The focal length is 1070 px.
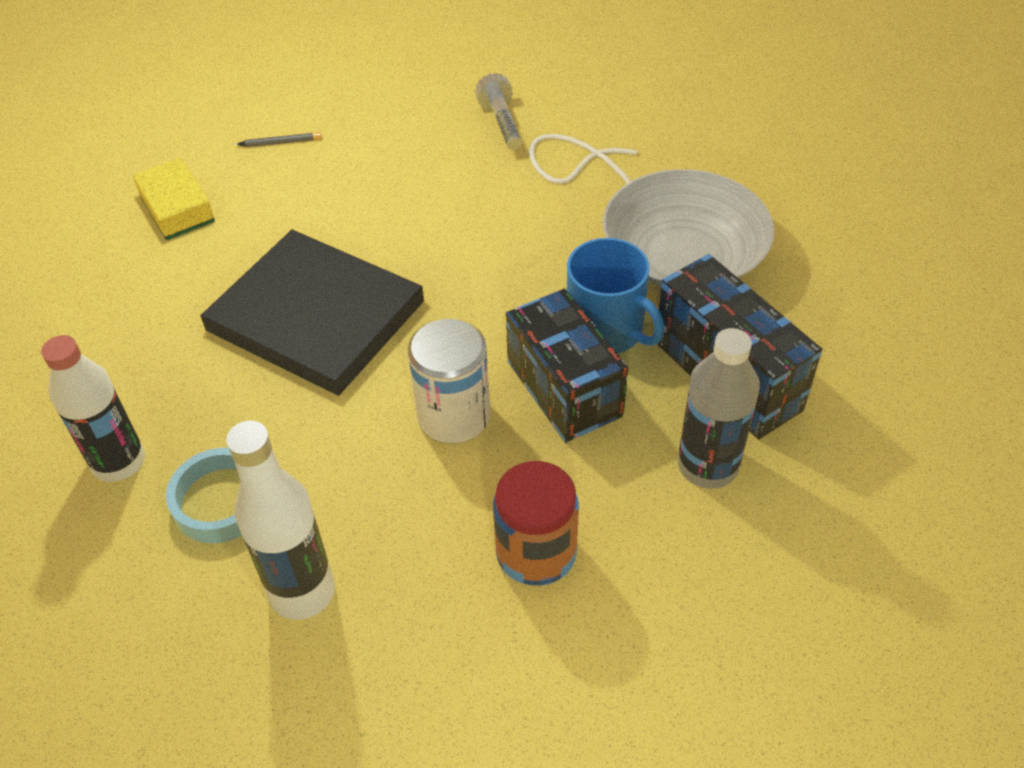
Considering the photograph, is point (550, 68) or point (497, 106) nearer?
point (497, 106)

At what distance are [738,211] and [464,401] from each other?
1.418 ft

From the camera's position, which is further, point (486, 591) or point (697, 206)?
point (697, 206)

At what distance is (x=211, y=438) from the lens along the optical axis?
1080 mm

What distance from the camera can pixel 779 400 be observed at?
1.03 meters

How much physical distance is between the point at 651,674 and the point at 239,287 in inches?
23.92

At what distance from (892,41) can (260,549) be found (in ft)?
3.73

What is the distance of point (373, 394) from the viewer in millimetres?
1112

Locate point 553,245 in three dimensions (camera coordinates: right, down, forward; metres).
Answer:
(0.048, -0.161, 1.246)

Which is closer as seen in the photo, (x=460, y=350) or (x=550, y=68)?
(x=460, y=350)

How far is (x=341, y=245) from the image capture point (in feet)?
4.12

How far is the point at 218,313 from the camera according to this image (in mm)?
1154

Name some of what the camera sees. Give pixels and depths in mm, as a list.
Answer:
- jar (536,523): 892 mm

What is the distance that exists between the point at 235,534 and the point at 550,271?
0.46m

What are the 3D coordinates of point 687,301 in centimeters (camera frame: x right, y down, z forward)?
(17.2, -8.1, 105.3)

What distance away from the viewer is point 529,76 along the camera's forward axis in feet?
4.78

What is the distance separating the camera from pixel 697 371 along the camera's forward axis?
0.95 m

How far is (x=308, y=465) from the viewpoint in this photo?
1.06m
